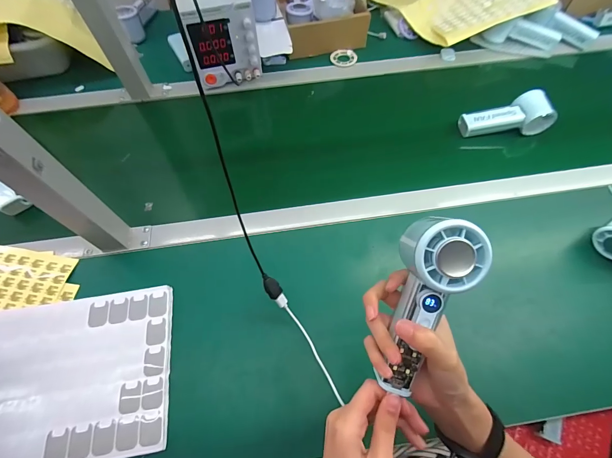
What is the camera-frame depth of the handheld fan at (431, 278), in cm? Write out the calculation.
Edges: (476, 225), (377, 382)
Real span parallel to the image plane: about 15.7 cm
Apparent span = sqrt((476 - 377)^2 + (382 - 225)^2) = 186 px
Focal length: about 310 px
Distance = focal length * real span / apparent span = 310 * 15.7 / 186 = 26.2 cm
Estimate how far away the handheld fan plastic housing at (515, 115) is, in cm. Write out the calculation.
Edges: (463, 137), (552, 105)
Real span parallel to the image plane: about 17.0 cm
Apparent span = sqrt((552 - 463)^2 + (137 - 105)^2) = 95 px
Distance = focal length * real span / apparent span = 310 * 17.0 / 95 = 55.5 cm
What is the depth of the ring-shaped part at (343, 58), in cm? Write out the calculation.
Edges: (329, 58), (357, 58)
Real span parallel to the image plane: about 6.3 cm
Apparent span = 357 - 329 = 28 px
Distance = focal length * real span / apparent span = 310 * 6.3 / 28 = 69.8 cm
